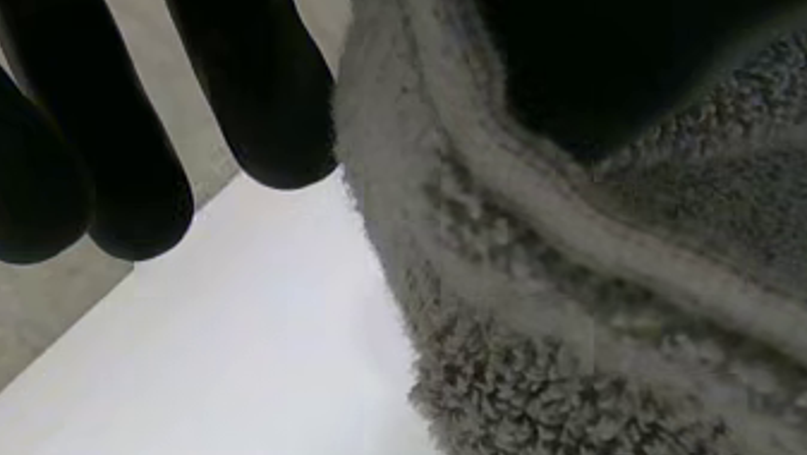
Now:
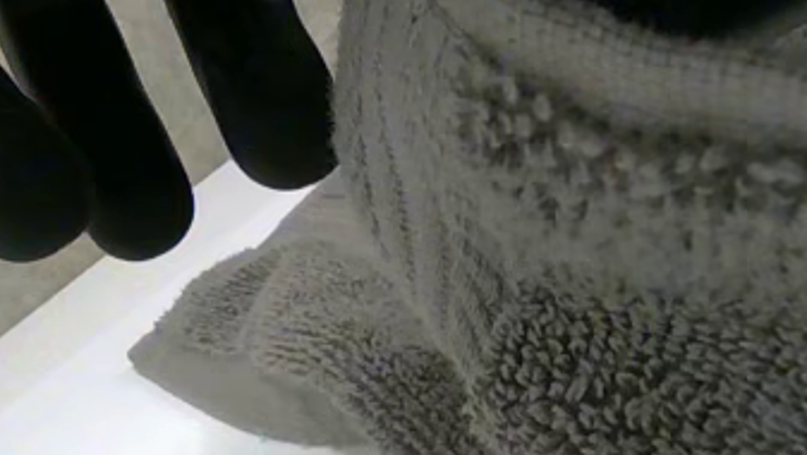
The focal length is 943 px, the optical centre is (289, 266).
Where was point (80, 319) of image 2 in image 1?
[18, 430]
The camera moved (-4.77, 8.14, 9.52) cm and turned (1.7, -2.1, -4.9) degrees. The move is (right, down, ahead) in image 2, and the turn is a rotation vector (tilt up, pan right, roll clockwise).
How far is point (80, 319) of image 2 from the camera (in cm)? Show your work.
Match in image 1: (18, 430)
Lens distortion: small
Without the rotation = (18, 430) rotated by (-1.7, 2.1, 4.9) degrees = (40, 435)
Disparity in y = 435 - 319 = 116 px
Pixels from centre = 435 - 266 = 169 px
Depth = (focal length * move down - pixels from centre * move ahead) / disparity = (943 * 8.14 - 169 * 9.52) / 116 = (7676.02 - 1608.88) / 116 = 6067.14 / 116 = 52.3 cm
